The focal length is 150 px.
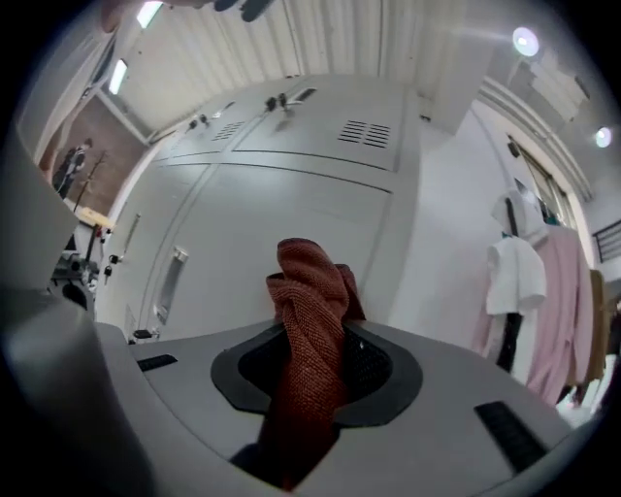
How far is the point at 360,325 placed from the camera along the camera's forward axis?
0.082 m

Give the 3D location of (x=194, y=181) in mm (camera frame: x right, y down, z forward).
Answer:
(-210, -116, 203)

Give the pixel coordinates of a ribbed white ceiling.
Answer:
(292, 40)

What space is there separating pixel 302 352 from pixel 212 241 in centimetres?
14.9

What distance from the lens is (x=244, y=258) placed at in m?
0.133

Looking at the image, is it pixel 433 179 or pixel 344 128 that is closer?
pixel 433 179

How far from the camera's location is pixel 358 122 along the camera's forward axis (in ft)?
0.597

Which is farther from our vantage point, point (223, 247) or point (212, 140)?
point (212, 140)

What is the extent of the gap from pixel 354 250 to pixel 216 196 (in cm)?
19.0

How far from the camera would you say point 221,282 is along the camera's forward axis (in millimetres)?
128

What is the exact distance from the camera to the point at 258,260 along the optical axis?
0.427 feet

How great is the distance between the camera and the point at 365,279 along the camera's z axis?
11.1cm

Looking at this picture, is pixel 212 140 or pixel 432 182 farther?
pixel 212 140

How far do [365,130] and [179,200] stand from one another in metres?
0.319

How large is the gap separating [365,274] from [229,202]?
0.174 m

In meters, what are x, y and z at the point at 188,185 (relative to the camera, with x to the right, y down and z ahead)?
(-0.223, -0.109, 0.202)

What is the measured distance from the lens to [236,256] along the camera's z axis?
5.33 inches

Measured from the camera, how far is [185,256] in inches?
5.81
